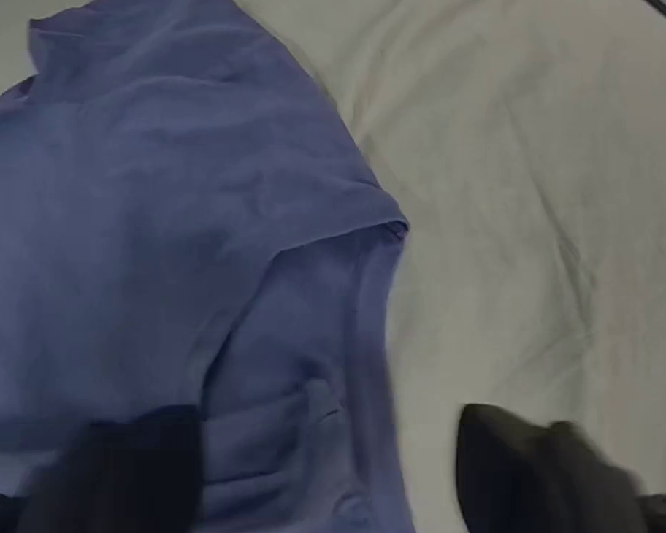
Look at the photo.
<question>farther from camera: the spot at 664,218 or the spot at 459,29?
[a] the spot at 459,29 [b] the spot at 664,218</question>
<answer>a</answer>
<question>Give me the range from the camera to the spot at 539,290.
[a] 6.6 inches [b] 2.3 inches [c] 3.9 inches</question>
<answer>a</answer>
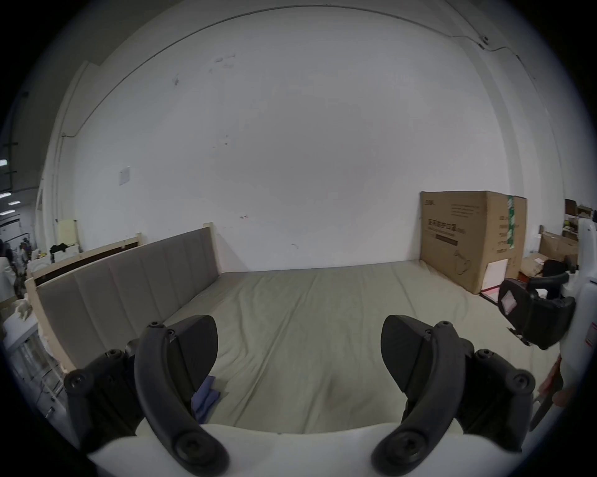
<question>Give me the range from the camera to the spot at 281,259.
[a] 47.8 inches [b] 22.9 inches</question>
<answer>a</answer>
